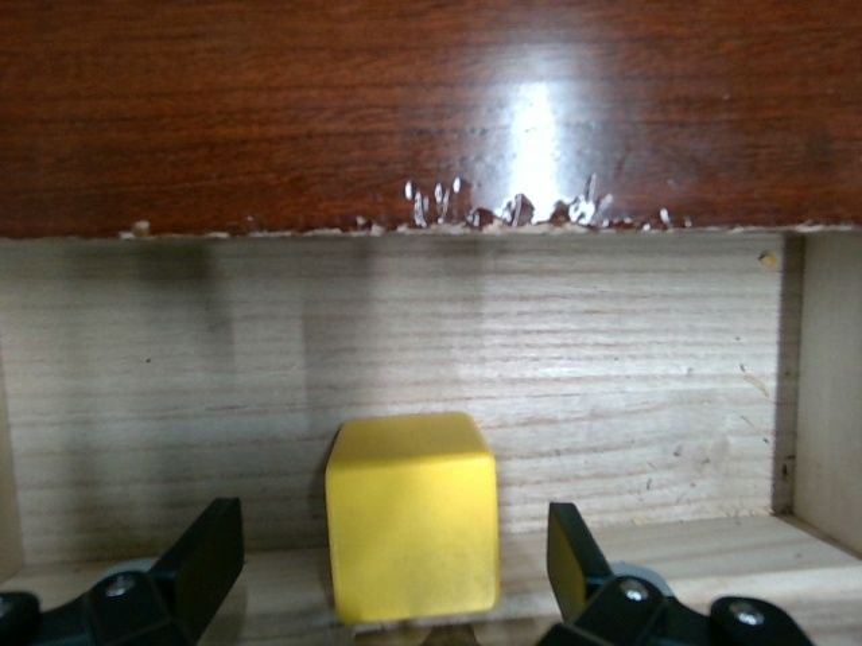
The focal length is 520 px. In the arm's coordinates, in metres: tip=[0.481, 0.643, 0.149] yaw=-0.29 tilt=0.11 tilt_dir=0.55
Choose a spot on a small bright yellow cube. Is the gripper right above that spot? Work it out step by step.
Small bright yellow cube: pixel (411, 478)
Where the gripper would land: (400, 514)
Offset right in the picture ≈ 0.004 m
Offset up in the picture ≈ 0.016 m
Picture right, in the arm's axes = (cos(yaw), sin(yaw)) = (cos(-0.29), sin(-0.29)) = (0.958, -0.286)
Picture up, in the arm's axes = (-sin(yaw), cos(yaw)) = (0.286, 0.958)
Move = offset right × picture right + offset up × picture up = 0.004 × (0.958, -0.286) + 0.016 × (0.286, 0.958) = (0.008, 0.014) m
New position = tip + move = (0.481, 0.643) + (0.008, 0.014) = (0.489, 0.657) m
Distance to move = √(0.008² + 0.014²) = 0.016 m
Lined up (within 0.02 m)? 0.016 < 0.02, so yes
